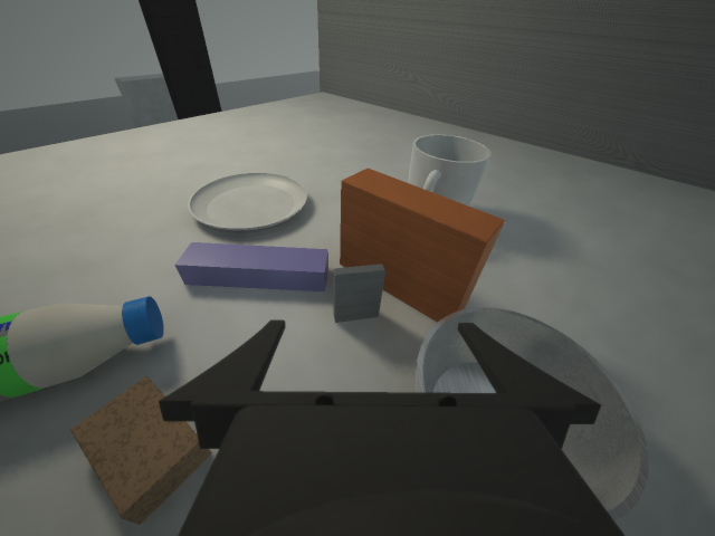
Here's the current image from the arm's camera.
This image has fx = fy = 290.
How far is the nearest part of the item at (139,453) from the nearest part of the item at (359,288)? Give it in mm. roughly 112 mm
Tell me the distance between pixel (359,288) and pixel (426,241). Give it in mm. roughly 58 mm
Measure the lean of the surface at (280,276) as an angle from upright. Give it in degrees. roughly 1 degree
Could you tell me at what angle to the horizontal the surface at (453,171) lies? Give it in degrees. roughly 87 degrees
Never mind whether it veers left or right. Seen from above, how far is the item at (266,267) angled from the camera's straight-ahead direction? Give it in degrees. roughly 88 degrees
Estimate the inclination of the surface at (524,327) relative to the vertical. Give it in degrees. roughly 8 degrees
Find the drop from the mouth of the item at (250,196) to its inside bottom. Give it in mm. roughly 11 mm
